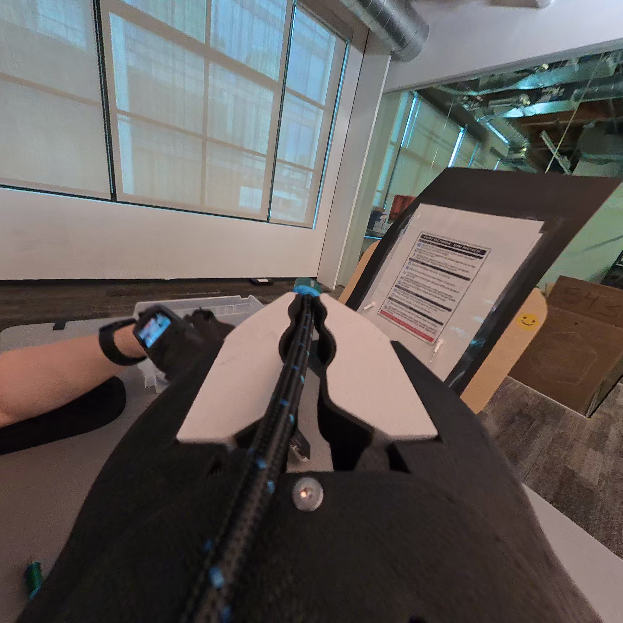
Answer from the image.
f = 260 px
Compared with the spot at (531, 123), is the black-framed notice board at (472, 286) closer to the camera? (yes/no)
Yes.
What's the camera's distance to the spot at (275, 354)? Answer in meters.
0.090 m.
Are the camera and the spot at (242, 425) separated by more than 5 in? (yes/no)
No.
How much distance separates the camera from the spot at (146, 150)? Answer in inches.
91.6 in.
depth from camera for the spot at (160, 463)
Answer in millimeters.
59 mm.
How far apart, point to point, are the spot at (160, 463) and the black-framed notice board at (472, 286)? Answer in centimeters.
47.0 cm.
